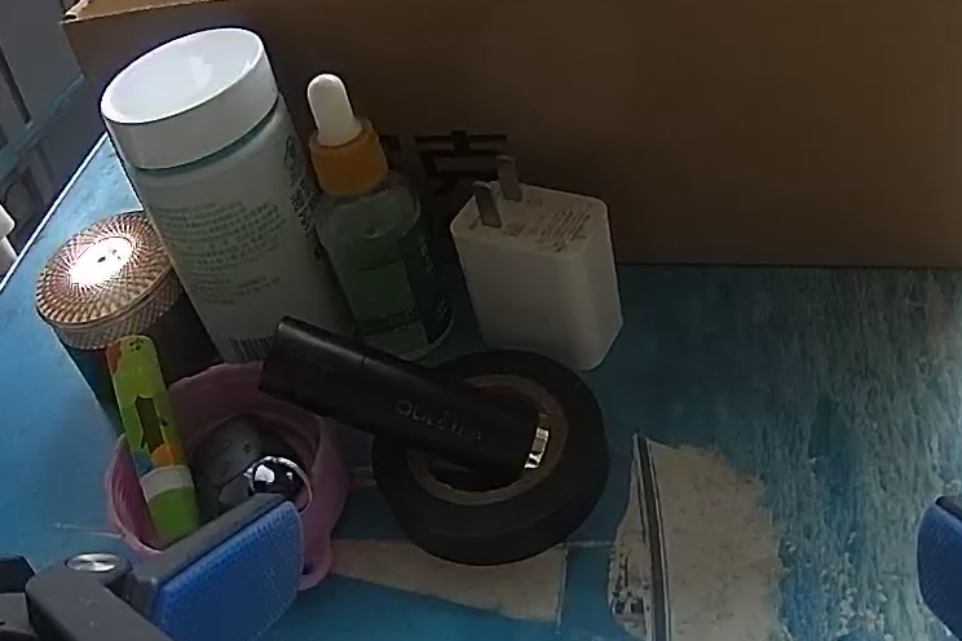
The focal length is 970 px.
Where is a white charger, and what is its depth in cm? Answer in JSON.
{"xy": [533, 252], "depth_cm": 29.7}
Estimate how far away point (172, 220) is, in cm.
28.2
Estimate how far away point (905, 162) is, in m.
0.308
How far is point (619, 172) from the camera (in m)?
0.324
